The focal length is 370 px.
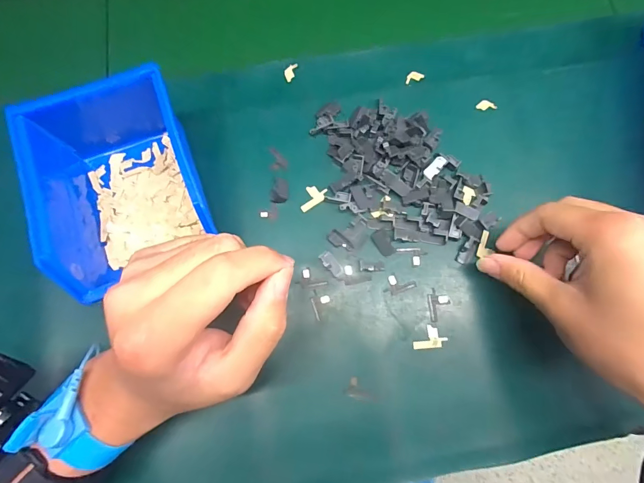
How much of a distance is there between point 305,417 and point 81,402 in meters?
0.146

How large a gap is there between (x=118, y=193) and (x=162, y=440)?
196 millimetres

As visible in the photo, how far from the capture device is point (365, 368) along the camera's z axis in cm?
28.3

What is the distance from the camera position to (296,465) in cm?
27.2

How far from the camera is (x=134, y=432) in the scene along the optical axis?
219 mm

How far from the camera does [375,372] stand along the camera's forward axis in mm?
282

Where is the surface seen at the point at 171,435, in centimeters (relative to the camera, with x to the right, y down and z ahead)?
(-11.0, 14.2, 27.2)

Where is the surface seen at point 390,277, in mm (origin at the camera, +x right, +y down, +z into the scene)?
(55, 29, 301)

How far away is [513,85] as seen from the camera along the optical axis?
0.338 meters

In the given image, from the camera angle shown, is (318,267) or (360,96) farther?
(360,96)

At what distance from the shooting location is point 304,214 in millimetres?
314

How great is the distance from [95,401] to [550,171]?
1.230 ft

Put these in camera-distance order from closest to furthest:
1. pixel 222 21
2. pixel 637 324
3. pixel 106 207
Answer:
pixel 637 324 < pixel 106 207 < pixel 222 21

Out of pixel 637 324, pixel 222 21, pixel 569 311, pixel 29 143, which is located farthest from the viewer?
pixel 222 21

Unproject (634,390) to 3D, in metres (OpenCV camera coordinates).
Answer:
(0.166, 0.079, 0.198)

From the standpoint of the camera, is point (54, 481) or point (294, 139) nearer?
point (54, 481)

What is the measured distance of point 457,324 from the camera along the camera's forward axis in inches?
11.55

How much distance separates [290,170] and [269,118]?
0.053m

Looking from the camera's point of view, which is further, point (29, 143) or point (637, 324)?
point (29, 143)

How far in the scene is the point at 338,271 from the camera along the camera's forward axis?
0.300 metres

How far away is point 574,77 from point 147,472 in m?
0.480

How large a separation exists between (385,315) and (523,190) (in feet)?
0.527

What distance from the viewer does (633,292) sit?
196mm
